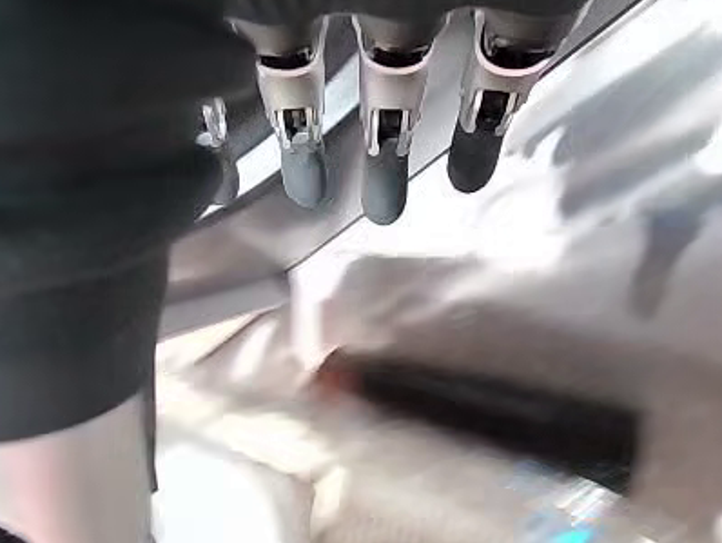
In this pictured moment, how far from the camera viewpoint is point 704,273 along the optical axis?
18.74 inches

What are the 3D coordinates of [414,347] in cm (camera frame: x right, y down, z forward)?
(5.9, 8.5, 63.4)

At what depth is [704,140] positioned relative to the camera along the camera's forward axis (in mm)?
473

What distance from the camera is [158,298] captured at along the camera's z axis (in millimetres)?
71

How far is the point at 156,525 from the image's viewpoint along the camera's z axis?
0.693 feet

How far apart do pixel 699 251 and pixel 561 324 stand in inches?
4.63

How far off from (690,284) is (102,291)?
50.9cm

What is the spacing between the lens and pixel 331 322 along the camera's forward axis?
71.2 cm

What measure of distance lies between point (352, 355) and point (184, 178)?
620mm

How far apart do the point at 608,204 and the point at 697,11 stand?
145 mm

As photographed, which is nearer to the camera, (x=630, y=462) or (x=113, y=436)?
(x=113, y=436)

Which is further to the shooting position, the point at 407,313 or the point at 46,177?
the point at 407,313

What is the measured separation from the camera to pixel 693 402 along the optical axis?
1.587 ft

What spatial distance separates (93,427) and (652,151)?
1.675 feet

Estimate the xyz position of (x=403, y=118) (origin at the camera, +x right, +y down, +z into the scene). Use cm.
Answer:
(1.2, -4.3, 17.3)

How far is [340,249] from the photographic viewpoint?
688 millimetres

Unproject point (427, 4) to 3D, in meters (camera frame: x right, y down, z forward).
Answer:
(0.009, -0.037, 0.088)

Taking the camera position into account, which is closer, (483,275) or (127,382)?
(127,382)

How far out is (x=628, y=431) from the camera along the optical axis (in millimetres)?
509

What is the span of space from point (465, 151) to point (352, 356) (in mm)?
506

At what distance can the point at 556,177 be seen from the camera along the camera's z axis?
1.746 ft
